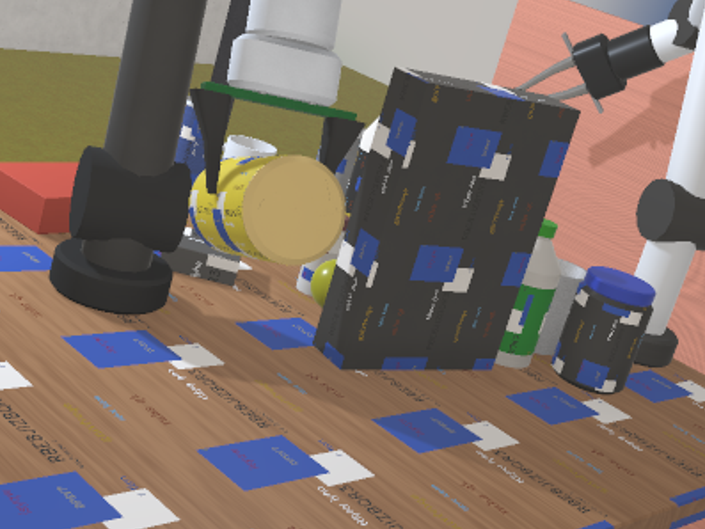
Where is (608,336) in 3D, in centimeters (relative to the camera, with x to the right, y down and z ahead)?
(26.6, 7.5, 126.9)

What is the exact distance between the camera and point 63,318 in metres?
1.089

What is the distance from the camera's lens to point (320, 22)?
0.759 meters

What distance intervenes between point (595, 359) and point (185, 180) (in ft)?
1.538

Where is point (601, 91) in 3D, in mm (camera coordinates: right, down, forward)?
(361, -252, 1767)

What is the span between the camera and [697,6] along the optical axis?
1.606m

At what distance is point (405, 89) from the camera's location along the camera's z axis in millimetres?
1099

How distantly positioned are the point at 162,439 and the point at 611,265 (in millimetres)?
1129

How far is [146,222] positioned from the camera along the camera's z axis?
1.120 metres

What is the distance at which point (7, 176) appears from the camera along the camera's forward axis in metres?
1.296

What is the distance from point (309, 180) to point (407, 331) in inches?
18.78

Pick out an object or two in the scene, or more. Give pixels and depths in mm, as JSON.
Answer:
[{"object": "can", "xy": [270, 208], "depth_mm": 719}, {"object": "jar", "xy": [602, 331], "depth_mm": 1269}, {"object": "box", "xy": [443, 224], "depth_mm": 1152}]

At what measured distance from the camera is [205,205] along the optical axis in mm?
785

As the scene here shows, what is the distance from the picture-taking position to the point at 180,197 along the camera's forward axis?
1127mm

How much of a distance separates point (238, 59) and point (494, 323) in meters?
0.564
